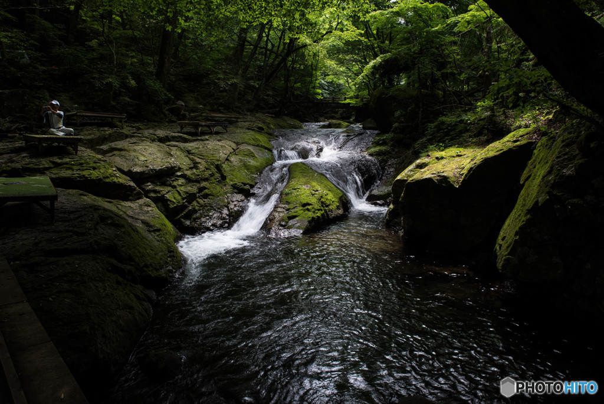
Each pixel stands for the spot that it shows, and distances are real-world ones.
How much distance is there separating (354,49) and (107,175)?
22.6 metres

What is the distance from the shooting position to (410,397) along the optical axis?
3.11m

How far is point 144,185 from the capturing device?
8703 millimetres

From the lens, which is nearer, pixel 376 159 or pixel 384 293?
pixel 384 293

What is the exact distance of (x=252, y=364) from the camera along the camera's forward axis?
12.0 ft

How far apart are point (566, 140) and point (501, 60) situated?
1.68 meters

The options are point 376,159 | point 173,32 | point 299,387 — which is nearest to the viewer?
point 299,387

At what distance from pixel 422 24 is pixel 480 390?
13.6 metres

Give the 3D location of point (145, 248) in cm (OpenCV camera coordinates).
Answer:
(-315, 93, 570)

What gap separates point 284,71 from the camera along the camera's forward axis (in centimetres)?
2792

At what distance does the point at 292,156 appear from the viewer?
49.6 ft

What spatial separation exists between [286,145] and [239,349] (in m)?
13.9

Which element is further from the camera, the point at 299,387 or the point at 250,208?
the point at 250,208

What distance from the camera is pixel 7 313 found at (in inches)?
116

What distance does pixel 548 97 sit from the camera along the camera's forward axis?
12.5ft

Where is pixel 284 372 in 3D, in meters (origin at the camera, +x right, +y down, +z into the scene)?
(-0.22, 2.14, 3.56)

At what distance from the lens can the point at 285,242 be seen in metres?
7.96

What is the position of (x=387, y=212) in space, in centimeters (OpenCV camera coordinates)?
(286, 34, 946)

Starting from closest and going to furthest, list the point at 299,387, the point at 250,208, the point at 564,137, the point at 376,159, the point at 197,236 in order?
the point at 299,387 → the point at 564,137 → the point at 197,236 → the point at 250,208 → the point at 376,159

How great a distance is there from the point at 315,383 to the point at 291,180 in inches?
328

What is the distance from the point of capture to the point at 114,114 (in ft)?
39.0

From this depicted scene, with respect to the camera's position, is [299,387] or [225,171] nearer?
[299,387]

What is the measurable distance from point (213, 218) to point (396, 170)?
8.58 metres
